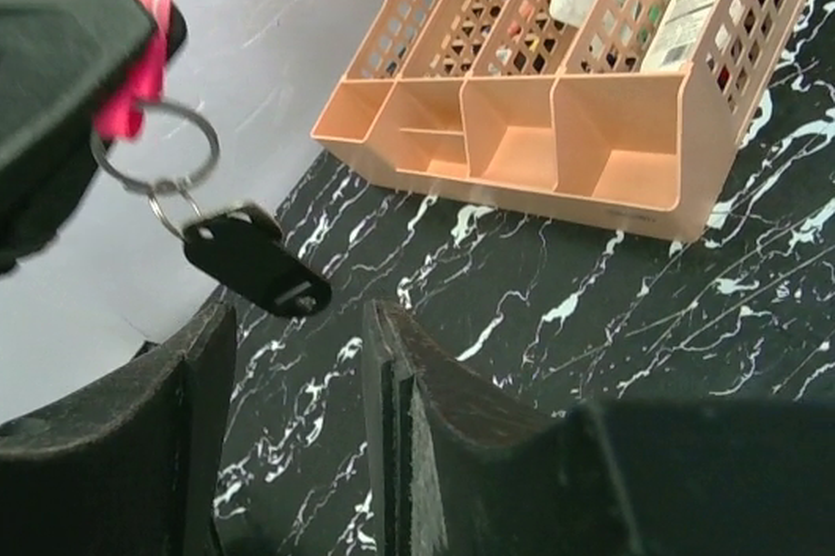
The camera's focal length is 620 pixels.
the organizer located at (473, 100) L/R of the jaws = right
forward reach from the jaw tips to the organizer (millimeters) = 295
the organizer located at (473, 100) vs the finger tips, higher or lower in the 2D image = higher
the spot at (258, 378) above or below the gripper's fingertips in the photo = below
